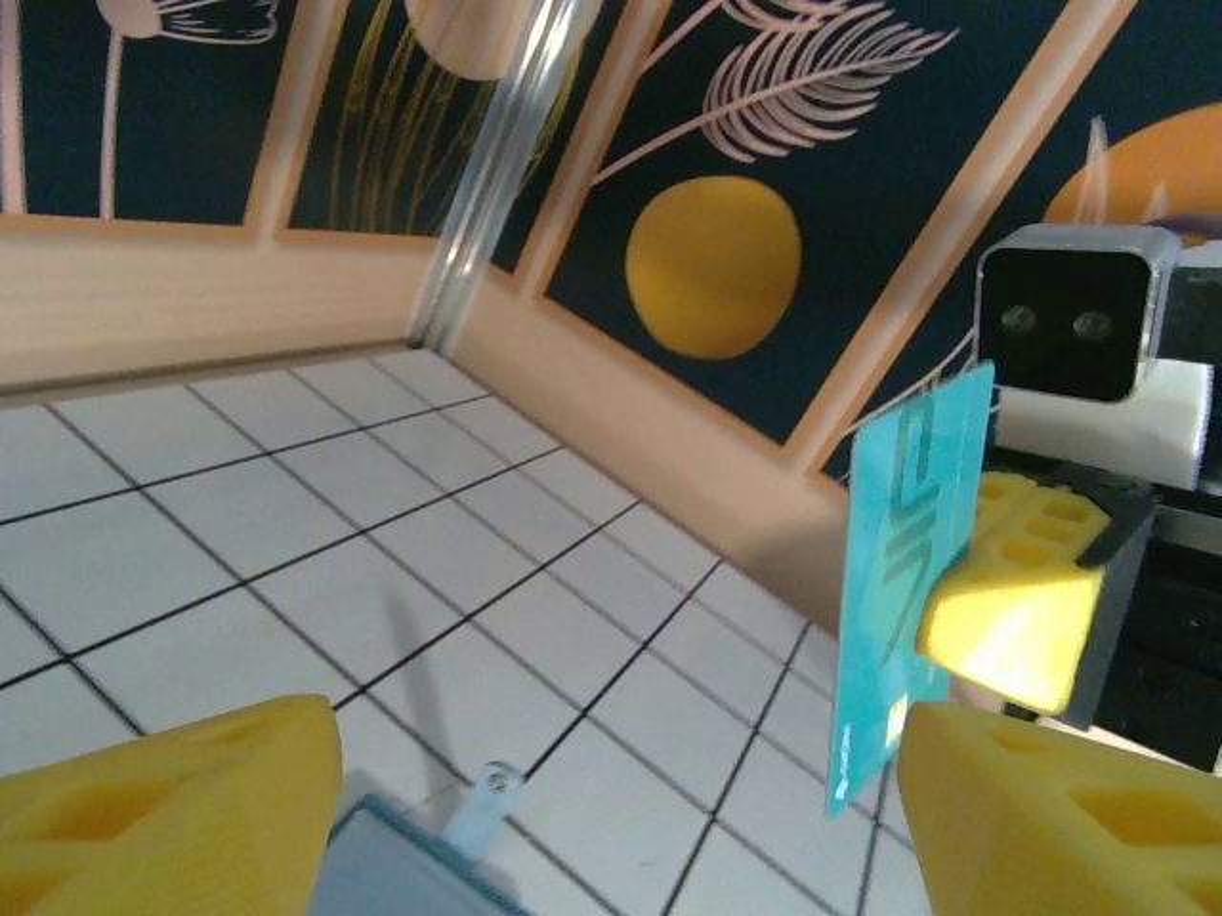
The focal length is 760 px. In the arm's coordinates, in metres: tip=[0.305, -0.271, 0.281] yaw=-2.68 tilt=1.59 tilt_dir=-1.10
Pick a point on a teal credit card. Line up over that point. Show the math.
Teal credit card: pixel (919, 458)
Going straight down, the gripper lands: below the picture
Error right in the picture ≈ 0.046 m
Error up in the picture ≈ 0.057 m
Picture right, in the arm's axes = (cos(yaw), sin(yaw)) = (cos(-2.68), sin(-2.68)) = (-0.895, -0.445)
Picture up, in the arm's axes = (-sin(yaw), cos(yaw)) = (0.445, -0.895)
Move = error right · picture right + error up · picture up = 0.046 · (-0.895, -0.445) + 0.057 · (0.445, -0.895) = (-0.016, -0.071) m
Goal = tip + move = (0.305, -0.271) + (-0.016, -0.071) = (0.289, -0.342) m
Length of the move = √((-0.016)² + (-0.071)²) = 0.073 m
Lined up before moving (within 0.02 m)? 0.073 ≥ 0.02, so no
